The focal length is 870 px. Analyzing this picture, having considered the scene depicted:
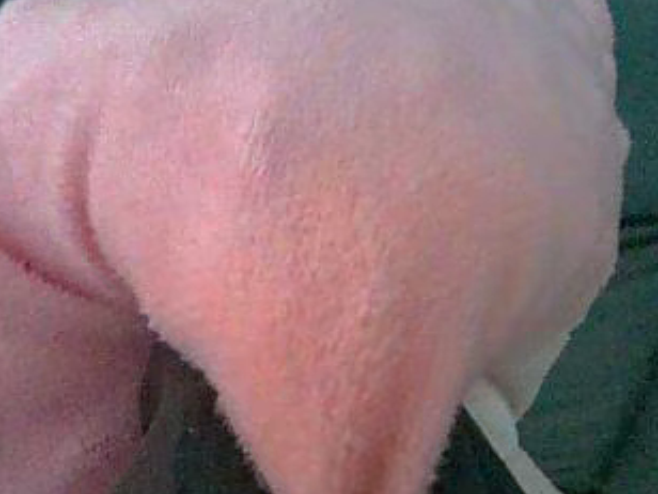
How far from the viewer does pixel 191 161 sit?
2.97 inches

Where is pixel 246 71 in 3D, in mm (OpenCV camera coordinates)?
(-7, -15, 77)

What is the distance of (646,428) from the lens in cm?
59.2

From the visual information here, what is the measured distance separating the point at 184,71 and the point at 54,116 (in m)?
0.017

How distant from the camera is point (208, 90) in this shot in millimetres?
78

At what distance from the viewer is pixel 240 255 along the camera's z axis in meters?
0.069

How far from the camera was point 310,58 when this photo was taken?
7.6 centimetres

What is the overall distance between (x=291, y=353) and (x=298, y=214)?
1.1 centimetres

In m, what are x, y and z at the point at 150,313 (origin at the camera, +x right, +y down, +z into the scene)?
(-0.016, 0.006, 0.078)

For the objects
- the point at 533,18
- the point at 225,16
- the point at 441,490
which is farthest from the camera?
the point at 533,18

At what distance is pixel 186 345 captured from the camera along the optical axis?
0.240 ft

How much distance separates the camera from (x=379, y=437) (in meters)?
0.064

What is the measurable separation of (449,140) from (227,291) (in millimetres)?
22

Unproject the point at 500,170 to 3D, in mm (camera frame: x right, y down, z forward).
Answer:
(14, -6, 74)

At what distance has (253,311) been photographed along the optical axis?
6.8cm

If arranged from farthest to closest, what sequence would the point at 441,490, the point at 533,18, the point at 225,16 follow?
the point at 533,18
the point at 225,16
the point at 441,490

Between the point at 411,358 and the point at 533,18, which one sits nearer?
the point at 411,358

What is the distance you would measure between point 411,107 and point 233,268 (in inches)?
0.78

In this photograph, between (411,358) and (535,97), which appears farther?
(535,97)

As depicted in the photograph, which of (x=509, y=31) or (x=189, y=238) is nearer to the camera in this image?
(x=189, y=238)

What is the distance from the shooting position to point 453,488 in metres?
0.064

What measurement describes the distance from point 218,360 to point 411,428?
0.052ft
